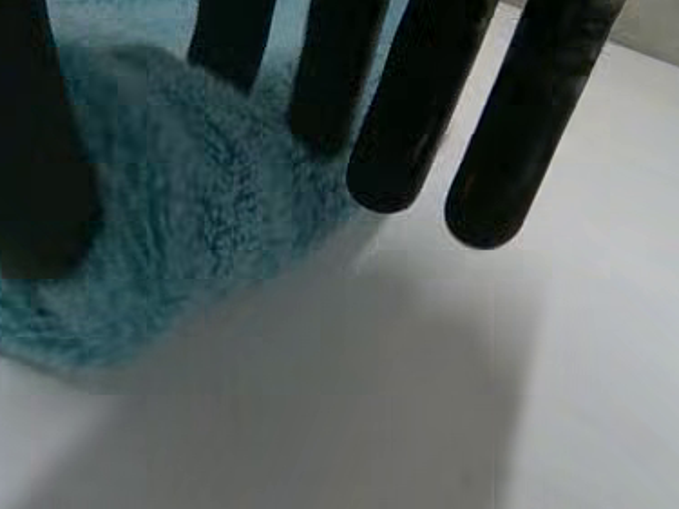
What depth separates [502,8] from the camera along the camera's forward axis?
2.011ft

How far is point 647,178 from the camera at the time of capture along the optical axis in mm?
427

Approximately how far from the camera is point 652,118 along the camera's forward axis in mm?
500

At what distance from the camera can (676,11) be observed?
58.6 centimetres

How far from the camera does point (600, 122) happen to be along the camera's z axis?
0.478 m

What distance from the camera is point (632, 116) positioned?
495mm

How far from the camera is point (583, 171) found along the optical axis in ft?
1.363
